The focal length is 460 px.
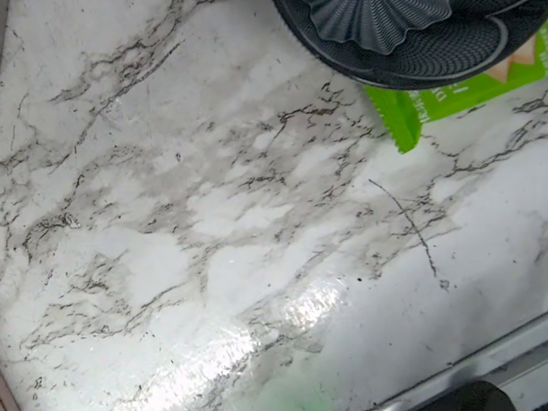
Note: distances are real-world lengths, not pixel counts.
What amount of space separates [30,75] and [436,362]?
0.25 m

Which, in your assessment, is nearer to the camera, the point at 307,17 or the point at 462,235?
the point at 307,17

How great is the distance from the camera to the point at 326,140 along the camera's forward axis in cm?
24.5

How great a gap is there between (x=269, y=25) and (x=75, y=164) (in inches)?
4.62

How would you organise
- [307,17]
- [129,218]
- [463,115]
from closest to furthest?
1. [307,17]
2. [129,218]
3. [463,115]

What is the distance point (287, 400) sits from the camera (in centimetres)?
24.8

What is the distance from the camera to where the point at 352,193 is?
0.817 ft

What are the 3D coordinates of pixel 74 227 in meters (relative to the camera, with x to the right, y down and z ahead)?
(-0.105, 0.010, 0.223)

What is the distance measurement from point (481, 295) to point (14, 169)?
24.7 centimetres

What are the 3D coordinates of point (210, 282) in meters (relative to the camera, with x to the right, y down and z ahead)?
(-0.035, 0.038, 0.238)

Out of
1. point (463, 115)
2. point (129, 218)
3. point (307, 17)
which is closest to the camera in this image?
point (307, 17)

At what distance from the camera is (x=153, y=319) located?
0.23 m

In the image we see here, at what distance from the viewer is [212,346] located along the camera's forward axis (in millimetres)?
239

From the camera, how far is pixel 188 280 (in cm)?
23.5

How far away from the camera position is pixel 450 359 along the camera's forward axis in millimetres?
263

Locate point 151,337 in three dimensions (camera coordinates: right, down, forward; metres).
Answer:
(-0.065, 0.066, 0.233)

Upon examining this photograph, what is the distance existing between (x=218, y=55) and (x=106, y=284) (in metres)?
0.12

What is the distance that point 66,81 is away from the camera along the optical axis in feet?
0.72

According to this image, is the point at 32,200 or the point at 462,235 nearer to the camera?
the point at 32,200

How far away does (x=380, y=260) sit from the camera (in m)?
0.25

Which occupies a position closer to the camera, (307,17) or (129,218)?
(307,17)

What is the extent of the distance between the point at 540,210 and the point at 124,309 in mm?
213

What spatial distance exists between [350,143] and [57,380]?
19.3cm
